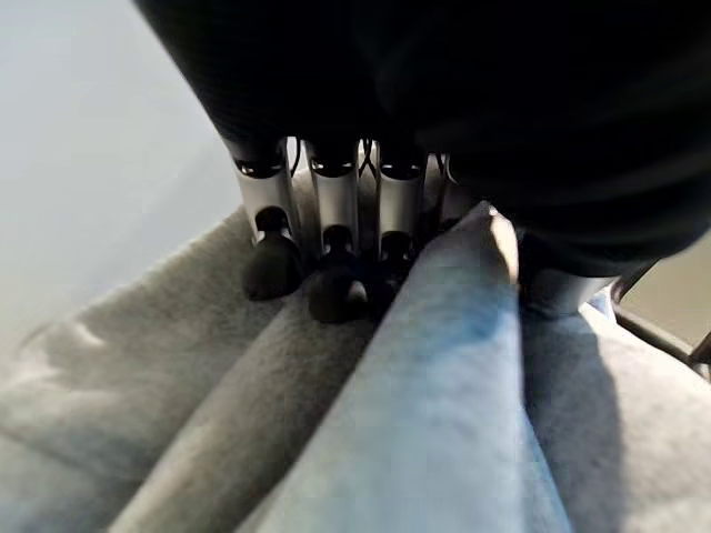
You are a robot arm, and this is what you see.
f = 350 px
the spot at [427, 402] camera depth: 61 millimeters
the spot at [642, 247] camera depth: 70 millimeters
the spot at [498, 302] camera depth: 83 millimeters
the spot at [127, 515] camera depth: 73 millimeters
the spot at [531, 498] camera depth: 61 millimeters
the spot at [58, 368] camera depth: 106 millimeters
